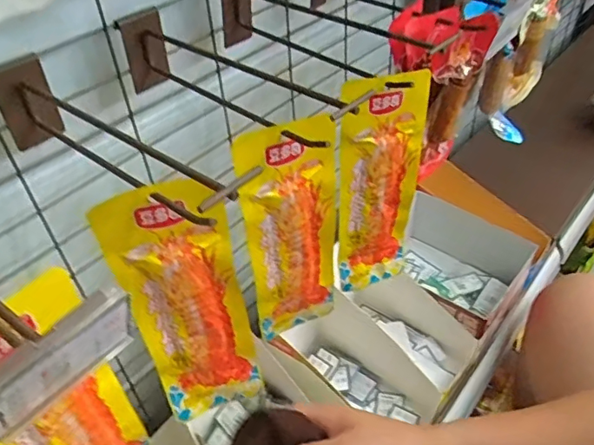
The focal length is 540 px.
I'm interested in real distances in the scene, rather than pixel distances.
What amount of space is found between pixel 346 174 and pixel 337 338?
0.995 feet

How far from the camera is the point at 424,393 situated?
2.063ft

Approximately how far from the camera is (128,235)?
324 mm

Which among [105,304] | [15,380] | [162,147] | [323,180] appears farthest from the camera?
[162,147]

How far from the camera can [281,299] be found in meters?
0.465

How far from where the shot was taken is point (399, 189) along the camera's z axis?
0.482m

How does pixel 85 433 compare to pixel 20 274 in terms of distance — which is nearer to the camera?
pixel 85 433

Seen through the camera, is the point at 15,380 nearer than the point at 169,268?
Yes

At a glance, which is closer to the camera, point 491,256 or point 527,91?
point 527,91

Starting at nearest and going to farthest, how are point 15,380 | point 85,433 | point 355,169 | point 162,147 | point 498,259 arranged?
point 15,380
point 85,433
point 355,169
point 162,147
point 498,259

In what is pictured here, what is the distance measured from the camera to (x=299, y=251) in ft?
1.422

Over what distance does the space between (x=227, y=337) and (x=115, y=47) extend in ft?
0.757

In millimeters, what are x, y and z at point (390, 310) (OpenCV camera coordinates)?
(129, 121, 733)

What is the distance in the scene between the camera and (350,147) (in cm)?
43.3

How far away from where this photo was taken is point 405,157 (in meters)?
0.457

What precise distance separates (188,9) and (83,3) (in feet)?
0.334

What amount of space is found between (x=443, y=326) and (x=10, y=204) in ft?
1.665

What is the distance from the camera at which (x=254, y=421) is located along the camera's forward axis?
0.388 meters

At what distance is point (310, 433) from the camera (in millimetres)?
385

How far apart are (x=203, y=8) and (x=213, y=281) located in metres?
0.237

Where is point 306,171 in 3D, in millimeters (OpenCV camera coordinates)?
(7, -37, 389)

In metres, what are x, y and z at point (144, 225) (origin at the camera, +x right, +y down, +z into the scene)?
(-0.089, 0.002, 0.323)

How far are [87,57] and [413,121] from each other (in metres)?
0.259
